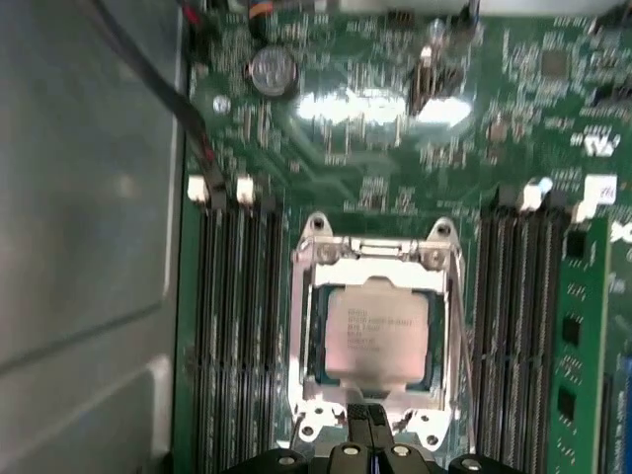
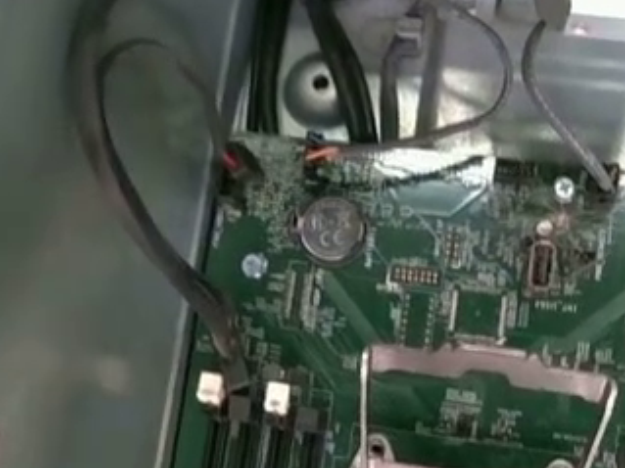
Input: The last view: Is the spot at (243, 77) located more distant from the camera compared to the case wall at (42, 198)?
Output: yes
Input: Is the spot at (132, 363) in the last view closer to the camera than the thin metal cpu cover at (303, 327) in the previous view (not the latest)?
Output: no
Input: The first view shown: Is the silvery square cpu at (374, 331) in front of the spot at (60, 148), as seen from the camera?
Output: no
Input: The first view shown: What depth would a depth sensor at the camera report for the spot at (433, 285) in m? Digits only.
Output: 0.167
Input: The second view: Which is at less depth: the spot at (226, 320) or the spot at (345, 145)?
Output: spot at (226, 320)
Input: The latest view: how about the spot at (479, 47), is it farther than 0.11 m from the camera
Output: yes
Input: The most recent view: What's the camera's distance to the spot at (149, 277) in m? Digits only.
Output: 0.218
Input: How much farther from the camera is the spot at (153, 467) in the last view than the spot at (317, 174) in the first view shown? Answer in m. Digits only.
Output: 0.059
